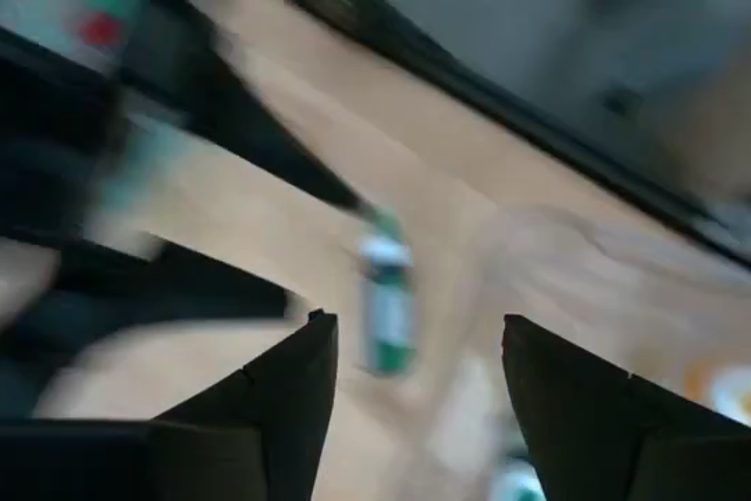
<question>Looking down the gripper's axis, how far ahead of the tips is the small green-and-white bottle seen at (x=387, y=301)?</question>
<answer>around 0.214 metres</answer>
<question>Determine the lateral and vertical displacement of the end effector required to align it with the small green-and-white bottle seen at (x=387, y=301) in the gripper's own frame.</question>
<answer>0.003 metres left, 0.095 metres down</answer>
